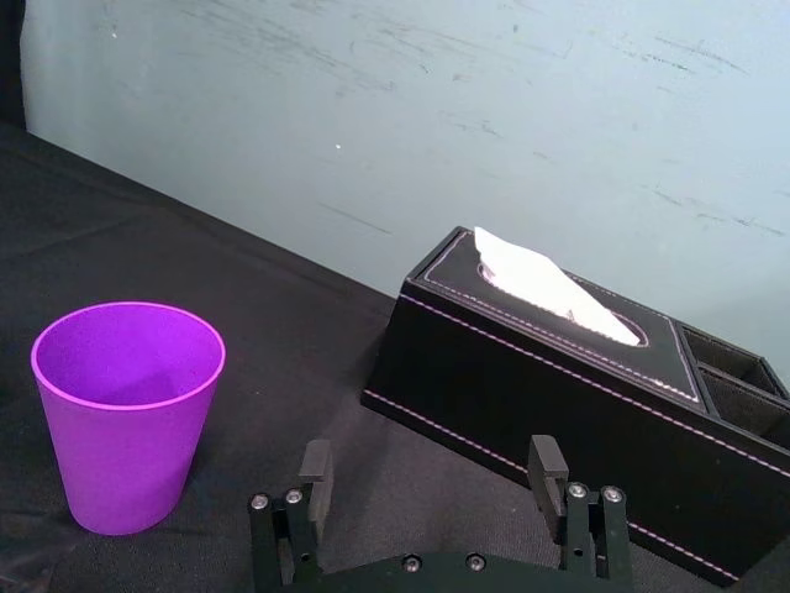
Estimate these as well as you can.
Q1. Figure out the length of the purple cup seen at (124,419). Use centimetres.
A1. 9 cm.

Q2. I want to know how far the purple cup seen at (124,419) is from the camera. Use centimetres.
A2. 16 cm.

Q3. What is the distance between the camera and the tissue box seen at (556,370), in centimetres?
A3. 26 cm.

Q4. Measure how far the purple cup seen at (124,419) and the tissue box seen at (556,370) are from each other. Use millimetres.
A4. 201 mm.

